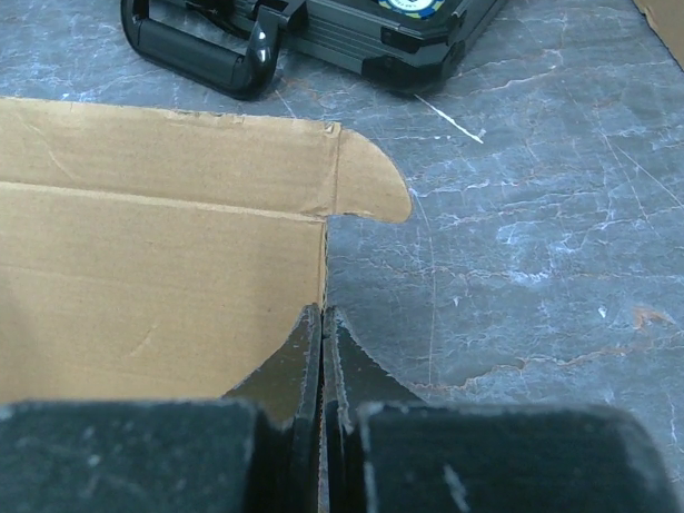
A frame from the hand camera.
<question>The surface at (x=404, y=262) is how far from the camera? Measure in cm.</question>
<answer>26.4</answer>
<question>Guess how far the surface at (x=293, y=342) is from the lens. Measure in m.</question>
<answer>0.110</answer>
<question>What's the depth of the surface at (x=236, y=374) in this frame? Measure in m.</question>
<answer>0.182</answer>
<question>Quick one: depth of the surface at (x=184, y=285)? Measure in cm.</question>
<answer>16.8</answer>
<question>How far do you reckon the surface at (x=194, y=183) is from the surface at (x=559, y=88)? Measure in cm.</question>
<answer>26.9</answer>
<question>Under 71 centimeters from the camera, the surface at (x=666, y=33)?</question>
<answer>yes</answer>
